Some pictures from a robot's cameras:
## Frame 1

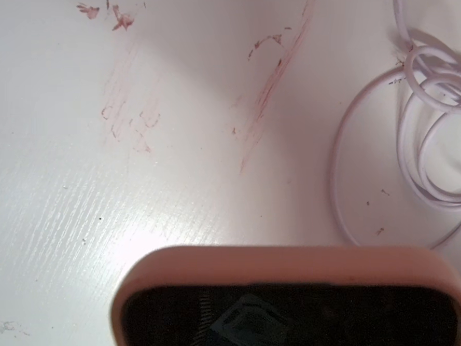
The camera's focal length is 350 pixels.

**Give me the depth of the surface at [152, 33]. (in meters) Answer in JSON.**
{"answer_m": 0.194}

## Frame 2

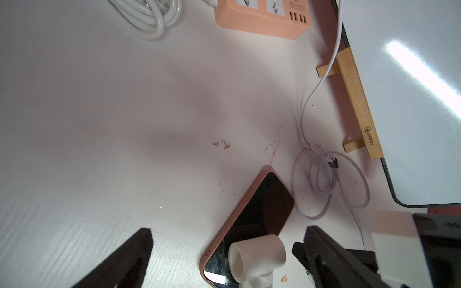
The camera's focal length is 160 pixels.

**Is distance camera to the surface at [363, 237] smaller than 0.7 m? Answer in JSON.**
{"answer": true}

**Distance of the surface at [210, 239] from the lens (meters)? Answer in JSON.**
{"answer_m": 0.197}

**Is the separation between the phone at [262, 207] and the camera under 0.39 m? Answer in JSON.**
{"answer": true}

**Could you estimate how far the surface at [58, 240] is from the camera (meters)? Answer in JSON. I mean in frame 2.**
{"answer_m": 0.135}

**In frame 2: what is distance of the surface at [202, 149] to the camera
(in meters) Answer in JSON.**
{"answer_m": 0.199}

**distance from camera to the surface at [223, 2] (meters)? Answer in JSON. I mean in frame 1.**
{"answer_m": 0.190}

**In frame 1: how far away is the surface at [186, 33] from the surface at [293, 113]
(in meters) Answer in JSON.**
{"answer_m": 0.069}

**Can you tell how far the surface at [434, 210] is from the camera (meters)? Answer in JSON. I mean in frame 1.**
{"answer_m": 0.215}

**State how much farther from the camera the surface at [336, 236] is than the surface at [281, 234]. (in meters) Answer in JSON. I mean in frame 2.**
{"answer_m": 0.065}

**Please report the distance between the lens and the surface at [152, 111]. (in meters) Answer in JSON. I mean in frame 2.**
{"answer_m": 0.175}

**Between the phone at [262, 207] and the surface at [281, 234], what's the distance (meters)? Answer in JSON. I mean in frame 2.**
{"answer_m": 0.066}

